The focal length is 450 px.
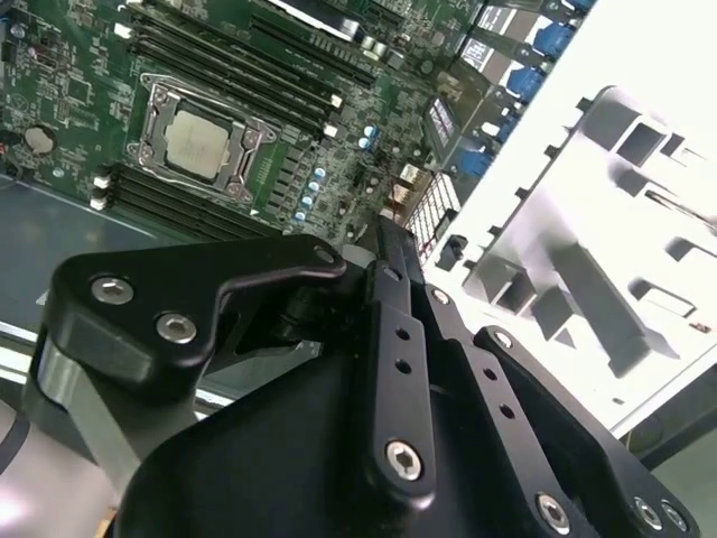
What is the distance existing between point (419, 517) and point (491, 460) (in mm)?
19

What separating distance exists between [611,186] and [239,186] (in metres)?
0.300

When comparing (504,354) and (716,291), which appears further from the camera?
(716,291)

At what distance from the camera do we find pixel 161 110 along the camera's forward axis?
12.60 inches

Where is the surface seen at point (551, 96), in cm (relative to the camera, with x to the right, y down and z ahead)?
(7.5, -6.5, 16.9)

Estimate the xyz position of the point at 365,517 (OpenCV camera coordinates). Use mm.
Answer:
(1, 35, 62)

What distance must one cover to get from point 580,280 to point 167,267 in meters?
0.356

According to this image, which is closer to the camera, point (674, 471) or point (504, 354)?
point (504, 354)

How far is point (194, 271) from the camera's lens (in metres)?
0.088

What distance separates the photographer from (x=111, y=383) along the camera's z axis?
7.1 centimetres

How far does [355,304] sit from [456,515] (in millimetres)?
58

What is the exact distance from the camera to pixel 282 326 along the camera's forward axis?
11.0 centimetres

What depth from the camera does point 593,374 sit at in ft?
1.568

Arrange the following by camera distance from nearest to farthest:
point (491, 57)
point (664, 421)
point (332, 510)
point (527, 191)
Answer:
point (332, 510)
point (491, 57)
point (527, 191)
point (664, 421)

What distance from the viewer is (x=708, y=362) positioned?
0.463 m

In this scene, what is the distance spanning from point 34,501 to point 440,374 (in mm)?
430

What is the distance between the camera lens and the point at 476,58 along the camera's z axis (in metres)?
0.300

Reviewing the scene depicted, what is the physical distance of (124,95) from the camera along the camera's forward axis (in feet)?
1.054

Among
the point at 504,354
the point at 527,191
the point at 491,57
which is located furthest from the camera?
the point at 527,191

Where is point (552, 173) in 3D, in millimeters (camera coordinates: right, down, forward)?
(157, -74, 355)

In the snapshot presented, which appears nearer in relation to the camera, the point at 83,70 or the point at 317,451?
the point at 317,451

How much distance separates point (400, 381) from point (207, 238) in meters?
0.331

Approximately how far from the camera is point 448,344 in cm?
10.6
